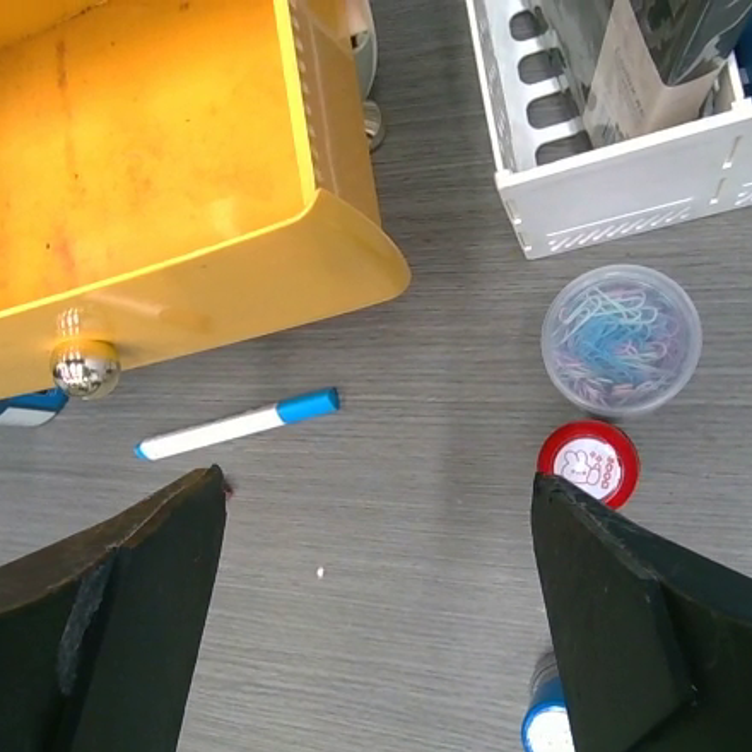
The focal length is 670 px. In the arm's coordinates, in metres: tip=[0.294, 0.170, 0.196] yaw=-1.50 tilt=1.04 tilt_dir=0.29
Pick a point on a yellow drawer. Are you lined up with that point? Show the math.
Yellow drawer: pixel (137, 175)
Going straight down, the gripper lands at: (509, 493)
Error right in the picture ≈ -0.135 m
Error up in the picture ≈ 0.131 m
Picture right, in the arm's axes = (cos(yaw), sin(yaw)) = (cos(-1.50), sin(-1.50)) = (0.071, -0.997)
Picture up, in the arm's axes = (-sin(yaw), cos(yaw)) = (0.997, 0.071)
Move = error right × picture right + error up × picture up = -0.135 × (0.071, -0.997) + 0.131 × (0.997, 0.071) = (0.121, 0.144) m
New position = tip + move = (0.294, 0.170) + (0.121, 0.144) = (0.415, 0.314) m
Length of the move = √(0.121² + 0.144²) = 0.188 m
Lined up (within 0.02 m)? 0.188 ≥ 0.02, so no
